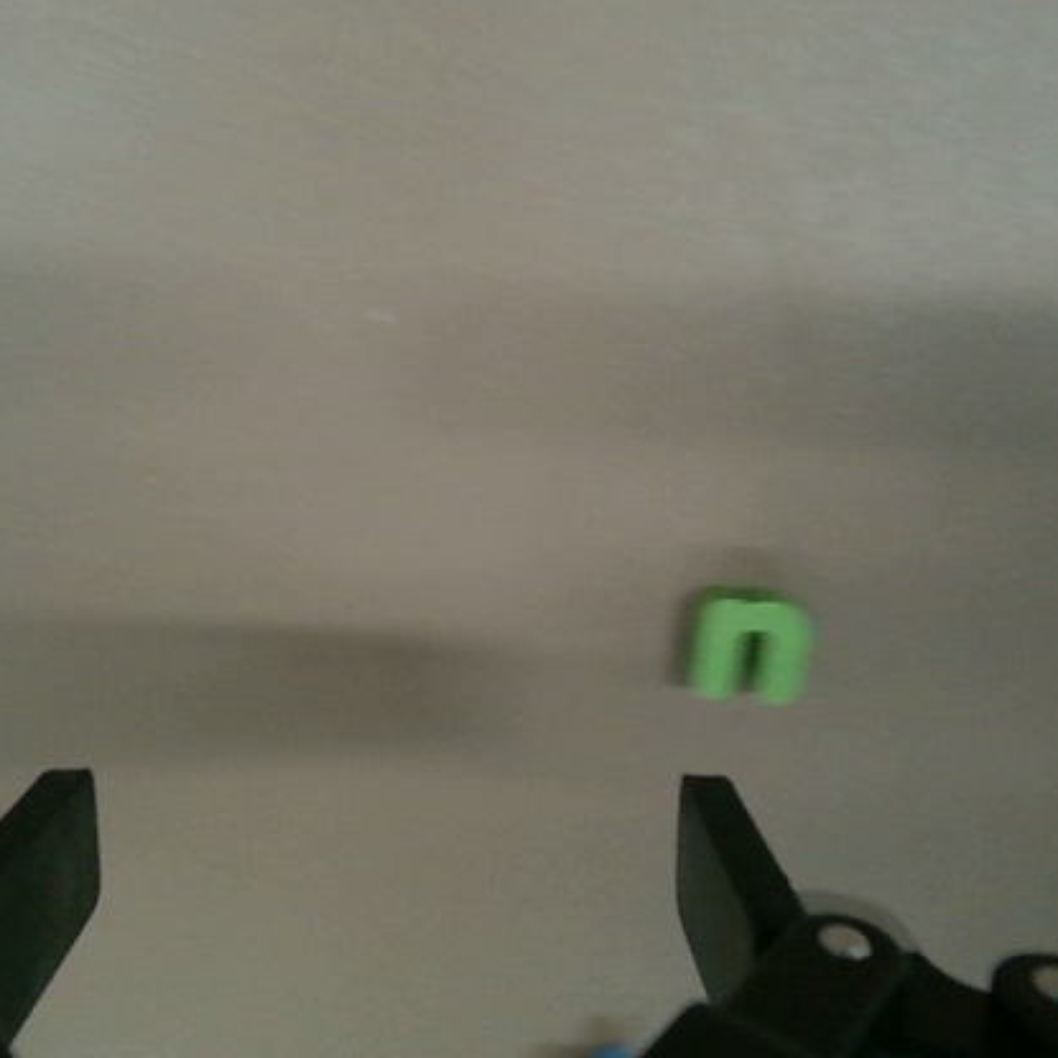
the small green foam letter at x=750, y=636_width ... 1.0 in
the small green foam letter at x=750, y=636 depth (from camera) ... 8.6 in
